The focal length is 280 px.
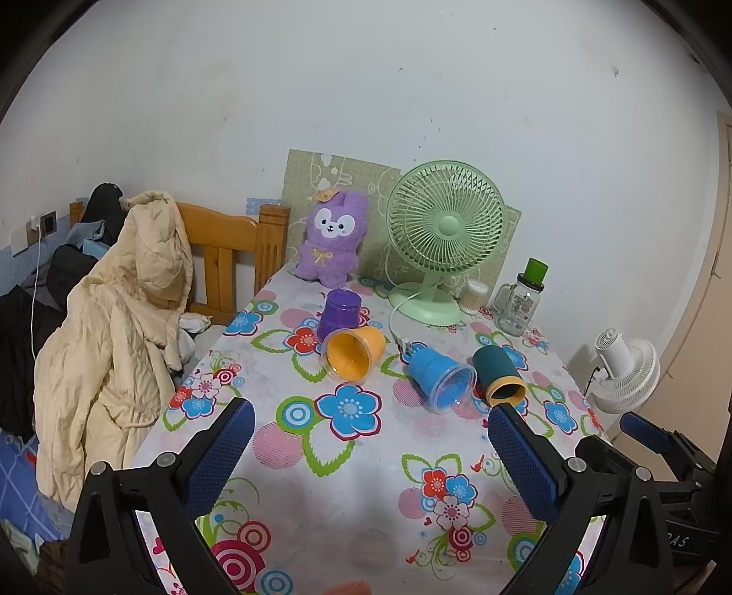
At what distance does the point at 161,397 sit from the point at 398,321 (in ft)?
1.53

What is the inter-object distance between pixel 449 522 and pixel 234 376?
1.035ft

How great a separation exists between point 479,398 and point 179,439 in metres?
0.42

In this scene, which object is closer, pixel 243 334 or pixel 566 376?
pixel 243 334

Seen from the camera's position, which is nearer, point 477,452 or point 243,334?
point 477,452

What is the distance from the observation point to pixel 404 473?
0.909 ft

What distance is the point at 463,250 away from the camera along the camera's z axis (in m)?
0.47

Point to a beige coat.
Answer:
(115, 321)

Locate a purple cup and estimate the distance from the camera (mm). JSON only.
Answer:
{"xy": [338, 313], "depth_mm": 419}

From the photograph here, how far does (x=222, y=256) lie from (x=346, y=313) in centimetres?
46.6

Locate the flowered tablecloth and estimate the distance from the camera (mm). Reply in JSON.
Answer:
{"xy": [366, 479], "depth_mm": 261}

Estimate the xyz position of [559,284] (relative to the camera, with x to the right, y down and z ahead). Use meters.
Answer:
(0.574, -0.104, 0.704)

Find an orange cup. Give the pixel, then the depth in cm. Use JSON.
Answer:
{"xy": [352, 352], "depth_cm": 39.6}

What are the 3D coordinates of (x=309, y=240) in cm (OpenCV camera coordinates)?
(-13.3, -17.6, 60.2)

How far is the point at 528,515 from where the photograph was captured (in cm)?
23.3

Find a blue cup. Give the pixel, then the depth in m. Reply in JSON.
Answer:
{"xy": [439, 375], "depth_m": 0.347}

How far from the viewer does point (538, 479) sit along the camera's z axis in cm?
6.5

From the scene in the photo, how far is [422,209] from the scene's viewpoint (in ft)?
1.46

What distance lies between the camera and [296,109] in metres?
0.51

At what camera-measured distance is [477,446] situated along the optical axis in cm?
32.5

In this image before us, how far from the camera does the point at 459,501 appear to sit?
0.25m
